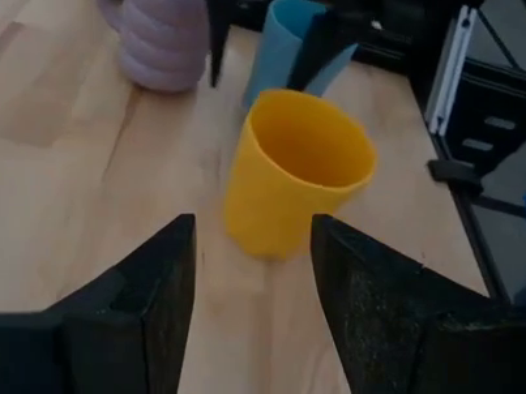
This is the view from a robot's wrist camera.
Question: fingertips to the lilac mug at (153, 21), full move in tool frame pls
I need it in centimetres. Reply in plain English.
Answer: Go 6.7 centimetres to the left, 4.6 centimetres up and 27.5 centimetres forward.

